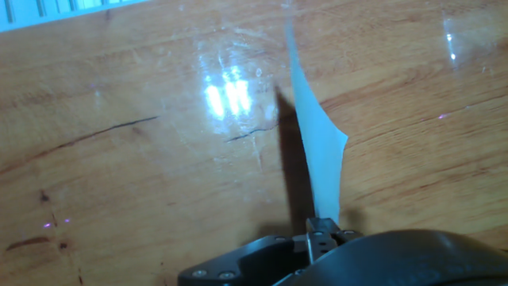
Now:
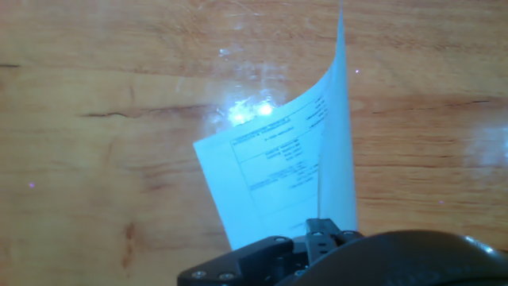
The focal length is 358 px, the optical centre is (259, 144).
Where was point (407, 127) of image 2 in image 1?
[477, 72]
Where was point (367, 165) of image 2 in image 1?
[457, 109]
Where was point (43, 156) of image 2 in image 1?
[209, 182]
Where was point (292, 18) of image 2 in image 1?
[368, 12]
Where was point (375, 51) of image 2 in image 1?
[438, 20]
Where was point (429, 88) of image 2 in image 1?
[484, 38]
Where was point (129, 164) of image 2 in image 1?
[281, 165]
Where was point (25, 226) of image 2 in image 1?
[216, 240]
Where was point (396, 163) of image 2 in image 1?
[477, 100]
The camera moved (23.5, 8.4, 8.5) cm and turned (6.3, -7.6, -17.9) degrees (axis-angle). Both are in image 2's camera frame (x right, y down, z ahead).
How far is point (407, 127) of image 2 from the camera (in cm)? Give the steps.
In image 1: (477, 72)
Lens distortion: small
Without the rotation = (477, 72) rotated by (-6.3, 7.6, 17.9) degrees = (553, 191)
Disparity in x = 553 - 407 = 146 px
Pixels from centre = 553 - 259 = 294 px
Depth = (focal length · move right - pixels from centre · move ahead) / disparity = (358 · 23.5 - 294 · 8.5) / 146 = (8413 - 2499) / 146 = 5914 / 146 = 40.5 cm
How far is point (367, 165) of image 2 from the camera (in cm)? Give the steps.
In image 1: (457, 109)
Lens distortion: small
Without the rotation = (457, 109) rotated by (-6.3, 7.6, 17.9) degrees = (520, 223)
Disparity in x = 520 - 367 = 153 px
Pixels from centre = 520 - 259 = 261 px
Depth = (focal length · move right - pixels from centre · move ahead) / disparity = (358 · 23.5 - 261 · 8.5) / 153 = (8413 - 2218.5) / 153 = 6194.5 / 153 = 40.5 cm
